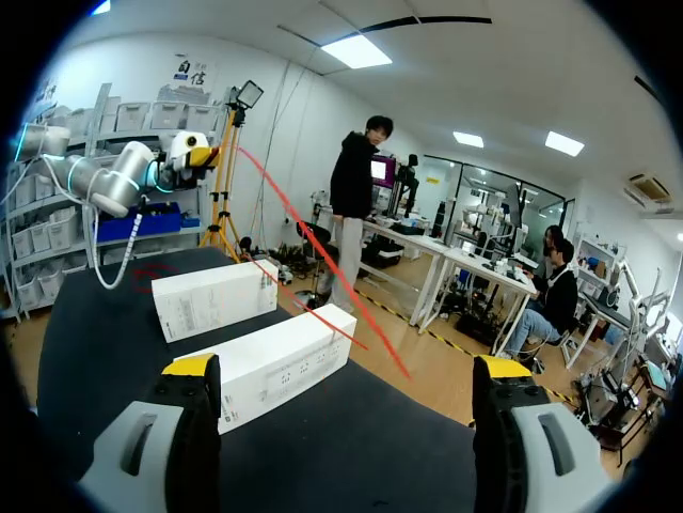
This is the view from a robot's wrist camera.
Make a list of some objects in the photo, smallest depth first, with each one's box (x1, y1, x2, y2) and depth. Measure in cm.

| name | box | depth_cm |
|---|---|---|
| white cardboard box | [186, 305, 356, 434] | 23.1 |
| white cardboard box | [152, 261, 277, 343] | 33.3 |
| computer monitor | [505, 184, 522, 228] | 153.0 |
| white desk | [419, 248, 537, 356] | 154.5 |
| white desk | [361, 221, 449, 326] | 169.6 |
| yellow tripod | [200, 108, 244, 262] | 173.4 |
| computer monitor | [371, 156, 396, 188] | 226.2 |
| ceiling light panel | [454, 131, 483, 147] | 354.3 |

